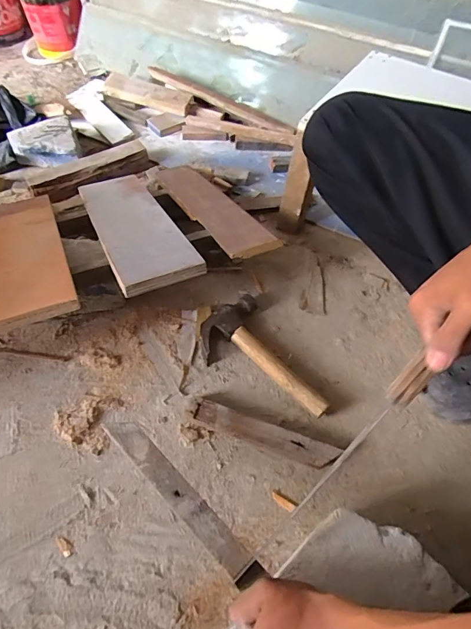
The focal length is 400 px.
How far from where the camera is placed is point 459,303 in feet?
1.07

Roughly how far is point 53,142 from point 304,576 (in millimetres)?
799

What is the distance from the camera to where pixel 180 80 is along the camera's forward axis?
0.91 metres

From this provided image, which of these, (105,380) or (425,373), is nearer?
(425,373)

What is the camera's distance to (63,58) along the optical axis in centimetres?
104.0

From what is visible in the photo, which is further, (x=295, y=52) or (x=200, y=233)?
(x=295, y=52)

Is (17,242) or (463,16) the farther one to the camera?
(463,16)

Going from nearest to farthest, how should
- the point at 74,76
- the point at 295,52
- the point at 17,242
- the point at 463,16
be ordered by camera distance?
the point at 17,242 → the point at 463,16 → the point at 295,52 → the point at 74,76

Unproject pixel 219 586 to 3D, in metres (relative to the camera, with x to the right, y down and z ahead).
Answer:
(-0.018, 0.298, 0.455)

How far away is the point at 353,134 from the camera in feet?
1.48

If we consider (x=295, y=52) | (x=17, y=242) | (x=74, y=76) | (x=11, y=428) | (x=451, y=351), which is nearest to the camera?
(x=451, y=351)

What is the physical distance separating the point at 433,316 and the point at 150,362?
0.39 m

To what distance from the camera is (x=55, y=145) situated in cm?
74.4

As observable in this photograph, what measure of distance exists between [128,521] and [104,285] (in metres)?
0.31

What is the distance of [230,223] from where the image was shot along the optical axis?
60.5cm

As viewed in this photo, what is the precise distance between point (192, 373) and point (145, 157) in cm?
47.5

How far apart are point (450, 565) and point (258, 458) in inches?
9.44

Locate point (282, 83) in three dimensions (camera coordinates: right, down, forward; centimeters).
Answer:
(10.9, -54.4, 91.7)

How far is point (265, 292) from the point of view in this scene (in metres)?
0.68

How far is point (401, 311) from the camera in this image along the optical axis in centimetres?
68.0

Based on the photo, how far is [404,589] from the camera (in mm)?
411

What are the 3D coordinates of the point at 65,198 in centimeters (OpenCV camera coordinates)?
(-33.1, -22.5, 75.1)

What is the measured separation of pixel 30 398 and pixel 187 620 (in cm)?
33.2
